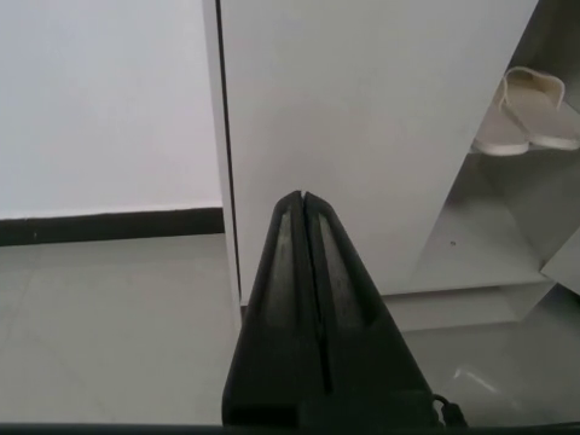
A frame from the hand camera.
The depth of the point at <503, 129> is 53cm.
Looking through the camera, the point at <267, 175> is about 41cm away.
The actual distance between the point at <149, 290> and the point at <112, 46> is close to 44cm.
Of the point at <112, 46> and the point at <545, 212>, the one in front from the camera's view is the point at <112, 46>.
